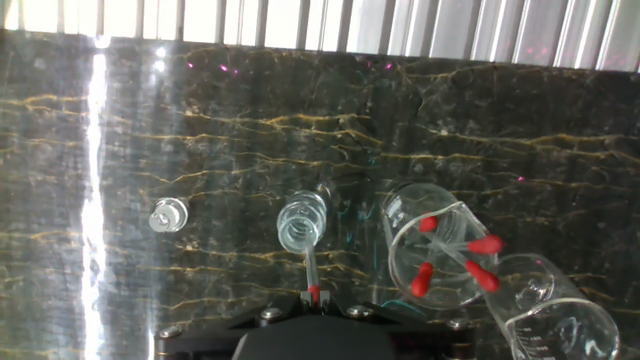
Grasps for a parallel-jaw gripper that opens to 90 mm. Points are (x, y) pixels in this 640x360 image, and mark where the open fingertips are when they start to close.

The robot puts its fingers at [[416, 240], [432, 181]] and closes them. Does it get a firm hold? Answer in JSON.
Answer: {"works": true}

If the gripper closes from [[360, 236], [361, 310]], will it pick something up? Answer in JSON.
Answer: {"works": false, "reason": "misses"}

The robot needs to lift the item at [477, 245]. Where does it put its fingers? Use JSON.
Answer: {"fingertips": [[375, 243], [473, 199]]}

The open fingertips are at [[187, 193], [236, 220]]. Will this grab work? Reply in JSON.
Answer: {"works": false, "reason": "misses"}

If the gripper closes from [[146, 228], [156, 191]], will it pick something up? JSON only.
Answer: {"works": false, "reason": "slips"}

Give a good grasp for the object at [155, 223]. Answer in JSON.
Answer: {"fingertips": [[162, 234], [173, 197]]}

